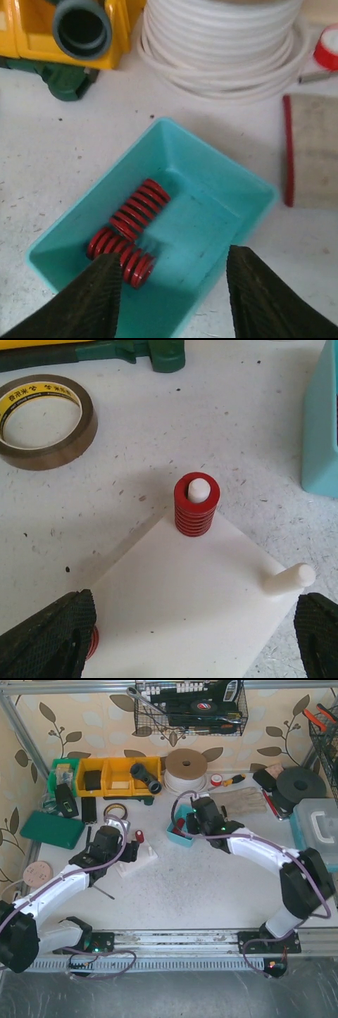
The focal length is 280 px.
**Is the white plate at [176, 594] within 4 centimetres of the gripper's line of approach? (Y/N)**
N

